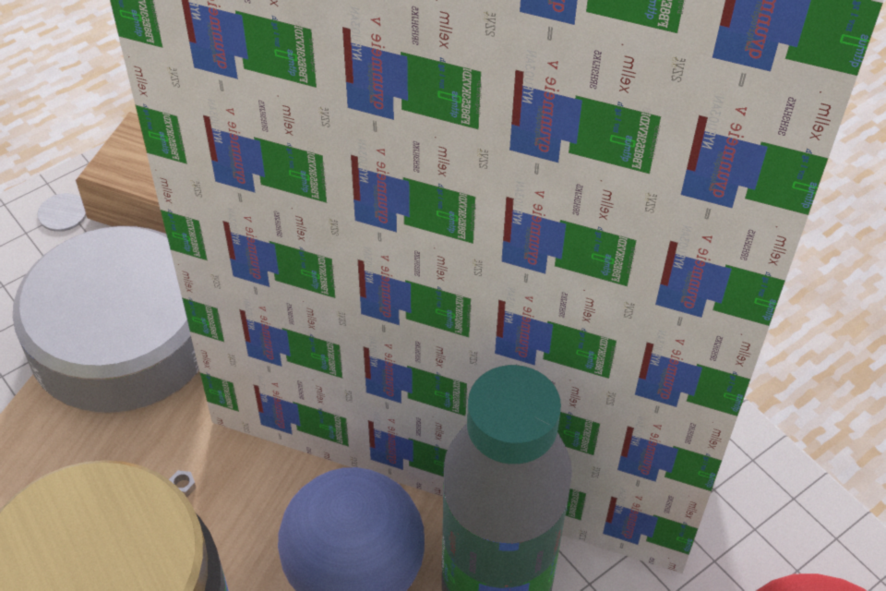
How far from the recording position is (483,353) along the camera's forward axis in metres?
0.451

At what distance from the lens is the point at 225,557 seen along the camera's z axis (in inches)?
20.63

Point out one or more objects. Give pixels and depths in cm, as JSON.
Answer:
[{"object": "can", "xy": [106, 321], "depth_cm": 55.3}, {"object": "nut", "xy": [184, 476], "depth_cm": 54.4}]

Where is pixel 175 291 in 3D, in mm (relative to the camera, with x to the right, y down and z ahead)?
(-117, -2, 564)

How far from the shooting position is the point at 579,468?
0.487m

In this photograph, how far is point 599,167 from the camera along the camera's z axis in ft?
1.190

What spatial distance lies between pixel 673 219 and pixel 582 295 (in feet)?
0.165

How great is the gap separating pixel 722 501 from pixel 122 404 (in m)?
0.260

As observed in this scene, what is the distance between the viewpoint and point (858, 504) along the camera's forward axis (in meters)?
0.542

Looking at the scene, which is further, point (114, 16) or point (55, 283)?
point (55, 283)

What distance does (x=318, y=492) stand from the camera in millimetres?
482

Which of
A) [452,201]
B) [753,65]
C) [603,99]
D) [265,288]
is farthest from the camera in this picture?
[265,288]

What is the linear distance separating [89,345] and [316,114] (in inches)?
8.21

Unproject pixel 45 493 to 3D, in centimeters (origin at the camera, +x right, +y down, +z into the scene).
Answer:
(-11.7, 5.8, 37.8)

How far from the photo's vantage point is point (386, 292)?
44.4 cm

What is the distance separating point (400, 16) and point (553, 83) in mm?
45

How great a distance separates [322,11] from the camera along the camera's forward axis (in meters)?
0.354

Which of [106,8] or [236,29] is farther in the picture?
[106,8]
